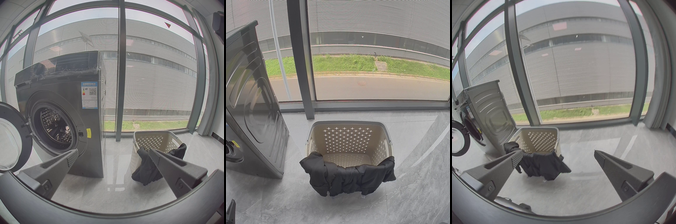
### What's the as-the-crow-flies distance from the garment at pixel (539, 161) to the spot at pixel (567, 168), in mm? A rough figure will do. Spell it out.
One hundred ninety-eight millimetres.

### Is the spot at pixel (564, 147) nearer to the point the photo was taken from than the garment at pixel (539, 161)? Write 1 for yes and 0 for no.
0

### From this vantage point, how far off is the spot at pixel (520, 104), in mm? A rough figure will do. Spell it out.
Nine hundred ninety-eight millimetres.

